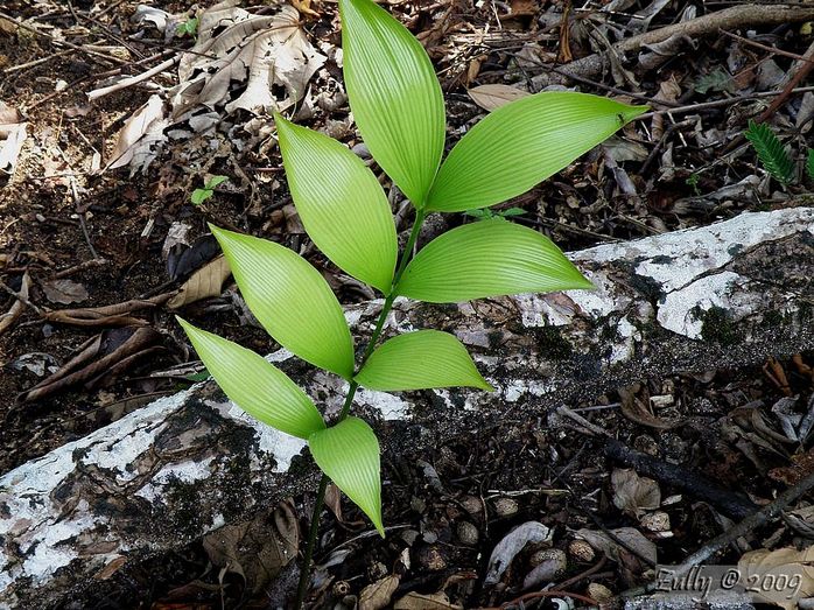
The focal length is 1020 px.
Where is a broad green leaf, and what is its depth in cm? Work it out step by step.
Location: (523, 147)
Endpoints: (427, 201), (644, 107)
Size in the image = sqrt((644 - 427)^2 + (201 - 107)^2) = 236 px
Actual size ≈ 9.4 cm
Depth = focal length * actual size / size in the image = 1020 * 9.4 / 236 = 40.6 cm
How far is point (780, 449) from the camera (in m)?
0.554
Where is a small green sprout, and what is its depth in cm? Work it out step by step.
Location: (495, 214)
Endpoints: (465, 215), (525, 211)
Size in the image = sqrt((525 - 465)^2 + (215 - 211)^2) = 60 px
Actual size ≈ 3.6 cm
Depth = focal length * actual size / size in the image = 1020 * 3.6 / 60 = 61.2 cm
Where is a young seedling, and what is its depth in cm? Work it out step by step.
Location: (771, 152)
Endpoints: (750, 120), (791, 182)
Size in the image = sqrt((791 - 750)^2 + (182 - 120)^2) = 74 px
Actual size ≈ 4.3 cm
Depth = focal length * actual size / size in the image = 1020 * 4.3 / 74 = 59.3 cm
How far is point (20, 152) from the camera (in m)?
0.715
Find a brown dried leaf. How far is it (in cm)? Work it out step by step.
Location: (246, 61)
Endpoints: (180, 78), (310, 44)
Size in the image = sqrt((310 - 180)^2 + (78 - 44)^2) = 134 px
Actual size ≈ 9.8 cm
Depth = focal length * actual size / size in the image = 1020 * 9.8 / 134 = 74.6 cm
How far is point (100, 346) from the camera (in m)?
0.625
